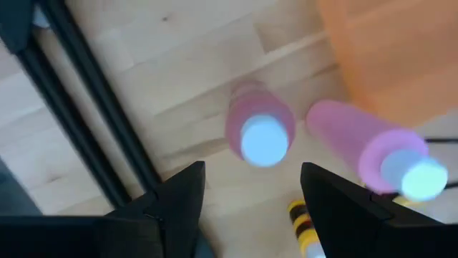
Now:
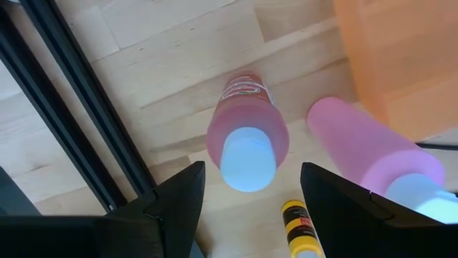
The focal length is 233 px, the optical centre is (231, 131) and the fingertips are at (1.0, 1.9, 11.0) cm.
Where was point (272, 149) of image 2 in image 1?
[284, 129]
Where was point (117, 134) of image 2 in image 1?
[131, 143]
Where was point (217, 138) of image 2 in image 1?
[234, 129]
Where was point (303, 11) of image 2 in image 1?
[297, 24]
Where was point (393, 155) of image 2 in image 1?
[382, 136]
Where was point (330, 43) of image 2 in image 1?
[323, 51]
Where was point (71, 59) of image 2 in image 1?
[92, 75]
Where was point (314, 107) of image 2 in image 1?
[312, 109]
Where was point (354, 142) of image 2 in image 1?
[349, 131]
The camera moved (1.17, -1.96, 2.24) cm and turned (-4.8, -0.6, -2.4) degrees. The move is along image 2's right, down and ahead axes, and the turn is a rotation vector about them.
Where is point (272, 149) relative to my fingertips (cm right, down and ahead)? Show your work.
Same point in image 1: (284, 129)
Lens distortion: small
With the camera's turn undone = (284, 129) rotated by (4.8, 0.6, 2.4) degrees = (287, 112)
Parallax in y = 112 - 149 = -37 px
Pixels from centre = 112 - 131 = -19 px
Depth = (focal length * move down - pixels from centre * move ahead) / parallax = (233 * (-1.96) - (-19) * 2.24) / (-37) = (-456.68 - (-42.56)) / (-37) = -414.12 / (-37) = 11.2 cm
Right of the camera = (x - centre x) * depth / focal length = (272 - 231) * 11.2 / 233 = 2.0 cm
Down from the camera = (y - centre y) * depth / focal length = (149 - 131) * 11.2 / 233 = 0.9 cm
From the fingertips = (right, down, depth) - fingertips = (2.0, 0.9, 11.2) - (1.0, 1.9, 11.0) = (1.0, -1.0, 0.2) cm
Between the fingers? maybe
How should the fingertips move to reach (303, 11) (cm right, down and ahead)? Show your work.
Same point in image 1: (297, 24)
Lens distortion: small
With the camera's turn undone = (297, 24) rotated by (4.8, 0.6, 2.4) degrees = (308, 2)
Parallax in y = 2 - 11 = -9 px, too small to triangulate
Estimated depth ≈ 22.8 cm
Right of the camera ≈ 7.1 cm
Down from the camera ≈ -11.9 cm
From the fingertips = (right, down, depth) - fingertips = (7.1, -11.9, 22.8) - (1.0, 1.9, 11.0) = (6.1, -13.8, 11.8) cm
Between the fingers? no
